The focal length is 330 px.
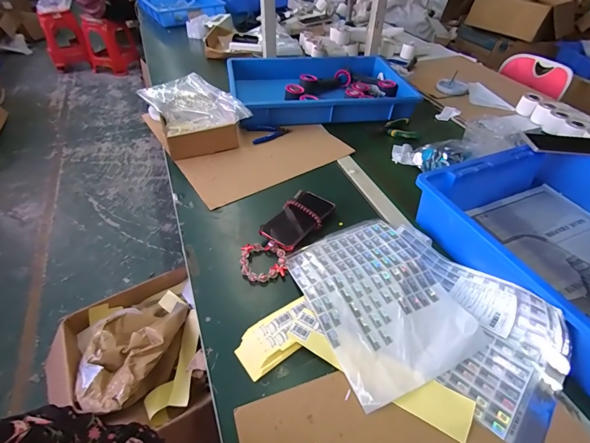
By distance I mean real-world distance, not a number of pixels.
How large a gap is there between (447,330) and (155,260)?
54.57 inches

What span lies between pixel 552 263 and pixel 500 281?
0.563 ft

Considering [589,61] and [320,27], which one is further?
[589,61]

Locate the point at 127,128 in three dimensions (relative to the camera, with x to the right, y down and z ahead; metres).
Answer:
(-1.279, -0.709, 2.537)

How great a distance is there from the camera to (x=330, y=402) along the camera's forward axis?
442 millimetres

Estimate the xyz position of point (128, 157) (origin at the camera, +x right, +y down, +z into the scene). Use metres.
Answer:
(-1.123, -0.431, 2.239)

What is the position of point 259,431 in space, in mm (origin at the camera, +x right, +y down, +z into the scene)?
(-45, 264, 418)

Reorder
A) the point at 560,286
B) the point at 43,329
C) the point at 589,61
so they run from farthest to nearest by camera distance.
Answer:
the point at 589,61
the point at 43,329
the point at 560,286

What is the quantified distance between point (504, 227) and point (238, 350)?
589mm

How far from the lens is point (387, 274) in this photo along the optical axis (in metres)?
0.559

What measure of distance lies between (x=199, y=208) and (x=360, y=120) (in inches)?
22.04

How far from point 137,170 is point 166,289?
127.7cm

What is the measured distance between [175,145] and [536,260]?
0.821 meters

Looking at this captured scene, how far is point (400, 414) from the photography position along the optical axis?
1.400 feet

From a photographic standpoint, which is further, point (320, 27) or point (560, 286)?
point (320, 27)

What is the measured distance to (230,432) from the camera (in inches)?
16.41

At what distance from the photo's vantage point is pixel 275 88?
3.994ft

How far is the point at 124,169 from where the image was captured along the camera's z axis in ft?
7.038

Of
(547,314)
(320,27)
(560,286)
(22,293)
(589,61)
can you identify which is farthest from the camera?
(589,61)

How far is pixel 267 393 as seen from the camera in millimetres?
452

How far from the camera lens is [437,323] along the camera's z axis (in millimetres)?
511

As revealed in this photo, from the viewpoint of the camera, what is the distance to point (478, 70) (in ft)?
4.142

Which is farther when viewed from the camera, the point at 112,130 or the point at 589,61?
the point at 112,130
